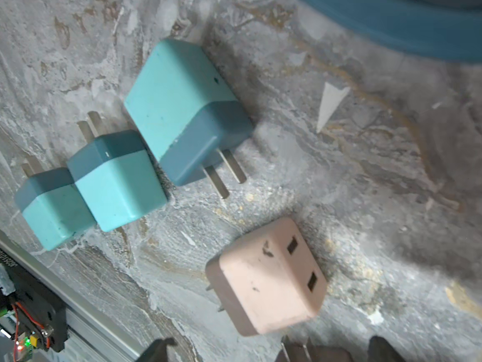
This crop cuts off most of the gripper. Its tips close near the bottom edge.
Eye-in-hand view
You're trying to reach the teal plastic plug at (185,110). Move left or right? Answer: left
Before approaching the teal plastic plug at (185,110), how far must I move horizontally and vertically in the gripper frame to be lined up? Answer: left: 1.4 inches and up: 2.6 inches
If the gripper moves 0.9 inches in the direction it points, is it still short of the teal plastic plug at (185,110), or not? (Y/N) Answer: Y
